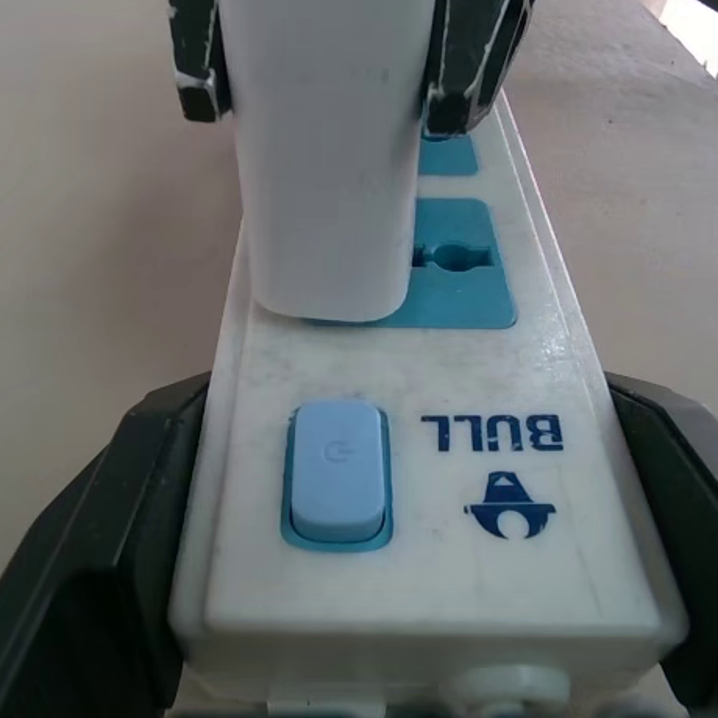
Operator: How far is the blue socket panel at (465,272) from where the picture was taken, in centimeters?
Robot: Looks like 10.6 cm.
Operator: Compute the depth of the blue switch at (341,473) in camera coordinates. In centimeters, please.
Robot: 7.6 cm from the camera.
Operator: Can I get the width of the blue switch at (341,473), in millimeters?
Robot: I'd estimate 13 mm.
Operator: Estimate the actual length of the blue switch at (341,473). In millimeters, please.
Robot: My estimate is 20 mm.
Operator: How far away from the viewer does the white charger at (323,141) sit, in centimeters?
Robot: Roughly 7.1 cm.
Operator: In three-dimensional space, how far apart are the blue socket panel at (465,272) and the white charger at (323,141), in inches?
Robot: My estimate is 1.7 in.
